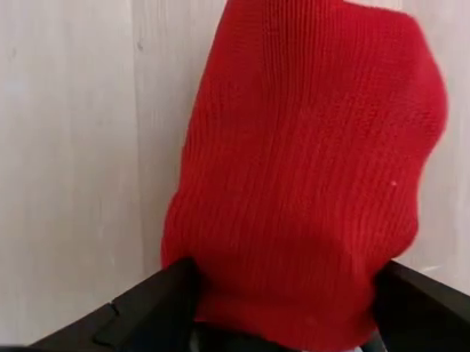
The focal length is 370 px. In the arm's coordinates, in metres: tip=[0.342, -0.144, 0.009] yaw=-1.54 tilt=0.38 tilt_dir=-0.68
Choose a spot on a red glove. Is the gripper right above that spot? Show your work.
Red glove: at (305, 172)
Going straight down, the gripper lands at: (280, 270)
Error right in the image ≈ -0.003 m
Error up in the image ≈ 0.028 m
Image right, in the arm's axes = (cos(yaw), sin(yaw)) = (cos(-1.54), sin(-1.54)) = (0.031, -1.000)
Image up, in the arm's axes = (-sin(yaw), cos(yaw)) = (1.000, 0.031)
Move = error right × image right + error up × image up = -0.003 × (0.031, -1.000) + 0.028 × (1.000, 0.031) = (0.028, 0.004) m
Target = tip + move = (0.342, -0.144) + (0.028, 0.004) = (0.370, -0.140) m
Length of the move = √(0.028² + 0.004²) = 0.028 m
Lined up (within 0.02 m)? 0.028 ≥ 0.02, so no
